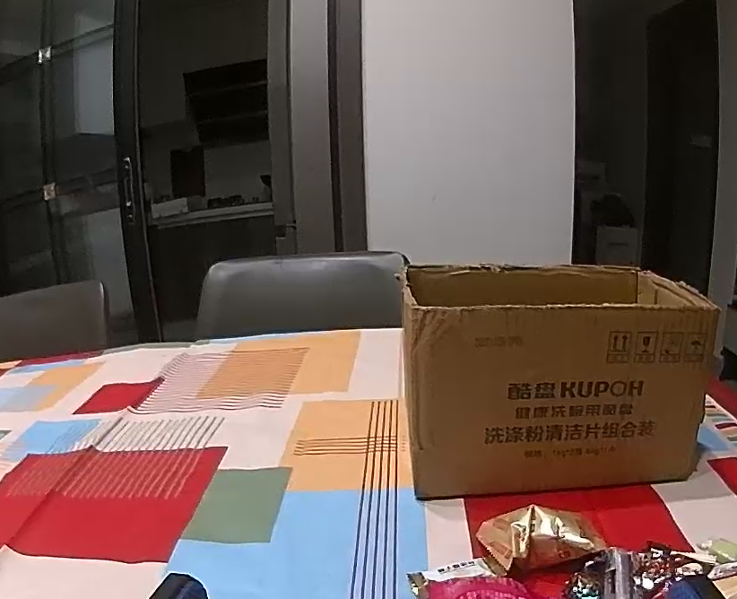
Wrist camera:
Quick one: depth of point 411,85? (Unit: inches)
Approximately 58.1 inches.

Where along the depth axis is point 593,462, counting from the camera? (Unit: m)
Approximately 0.382 meters.

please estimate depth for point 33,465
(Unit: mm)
Approximately 495 millimeters.

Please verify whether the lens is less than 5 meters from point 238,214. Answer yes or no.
Yes.

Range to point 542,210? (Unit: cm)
Approximately 153.7 centimeters.

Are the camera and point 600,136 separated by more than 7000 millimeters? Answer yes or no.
No.

